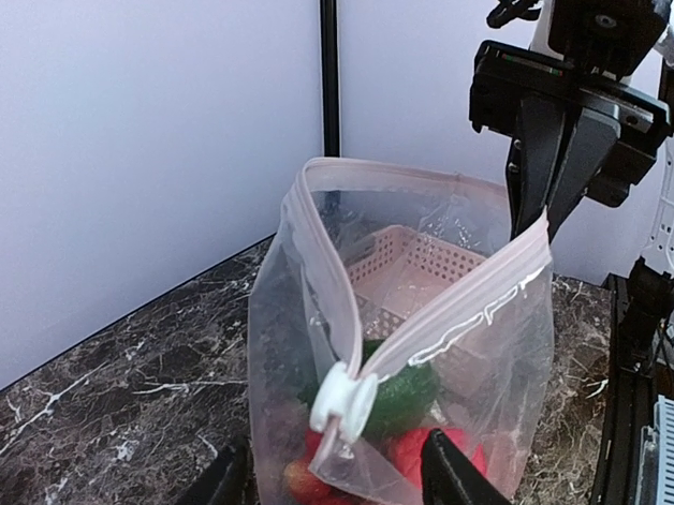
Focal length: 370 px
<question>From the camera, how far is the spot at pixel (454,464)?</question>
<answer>By my estimate, the spot at pixel (454,464) is 70 mm from the camera.</answer>
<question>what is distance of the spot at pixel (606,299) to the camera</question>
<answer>The image puts the spot at pixel (606,299) at a depth of 567 mm.</answer>
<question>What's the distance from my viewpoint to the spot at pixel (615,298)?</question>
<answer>The depth of the spot at pixel (615,298) is 567 mm.</answer>
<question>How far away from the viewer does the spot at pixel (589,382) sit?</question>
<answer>Along the camera's viewing axis, the spot at pixel (589,382) is 405 mm out.</answer>
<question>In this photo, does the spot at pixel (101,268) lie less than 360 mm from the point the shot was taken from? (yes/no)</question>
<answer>No.</answer>
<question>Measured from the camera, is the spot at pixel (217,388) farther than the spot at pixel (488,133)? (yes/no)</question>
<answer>No.</answer>
